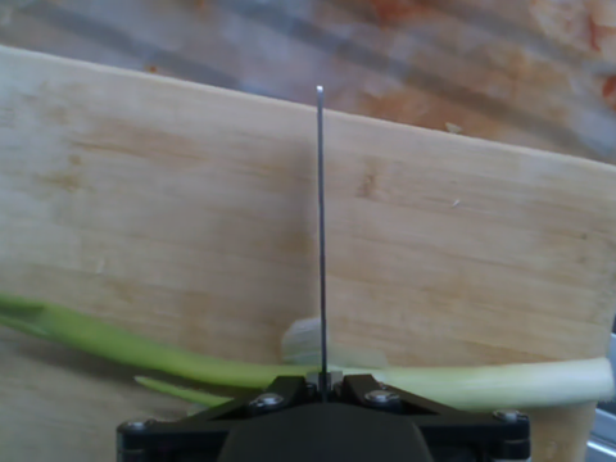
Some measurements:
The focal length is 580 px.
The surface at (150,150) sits 280 mm from the camera.
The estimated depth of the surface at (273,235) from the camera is 280 mm.
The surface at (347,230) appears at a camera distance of 279 mm.
